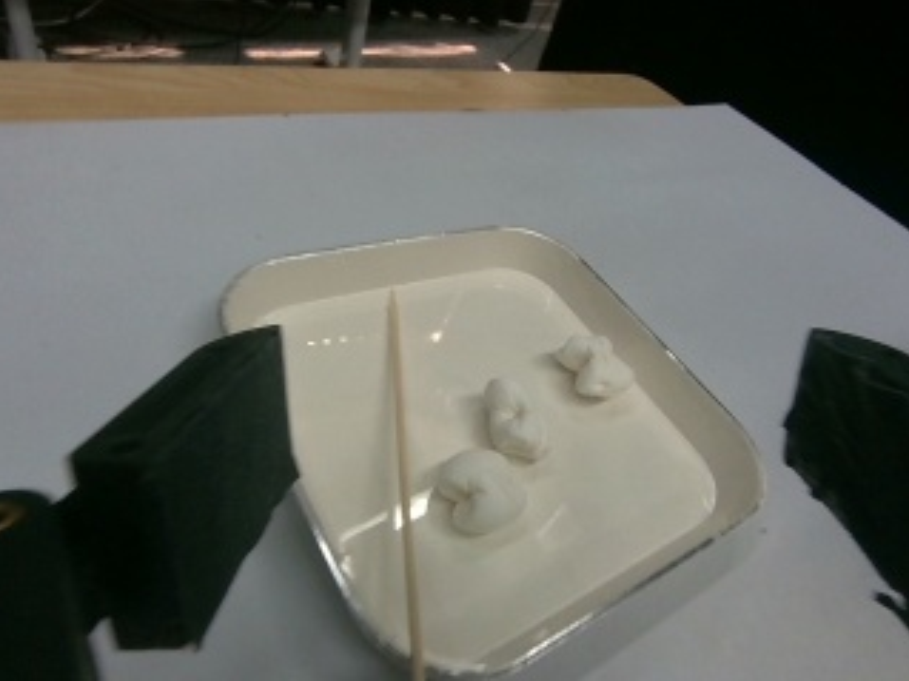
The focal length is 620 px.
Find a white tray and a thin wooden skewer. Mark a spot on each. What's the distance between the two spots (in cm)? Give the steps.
White tray: at (642, 485), depth ≈ 21.3 cm
Thin wooden skewer: at (394, 317), depth ≈ 23.8 cm
Difference in the image plane ≈ 10.7 cm
Depth difference = 23.8 - 21.3 = 2.5 cm
Distance = √(difference in the image plane² + depth difference²) = √(10.7² + 2.5²) = 11.0 cm
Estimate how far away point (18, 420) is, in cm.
17.1
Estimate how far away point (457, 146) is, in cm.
35.2
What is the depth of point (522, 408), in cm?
21.2
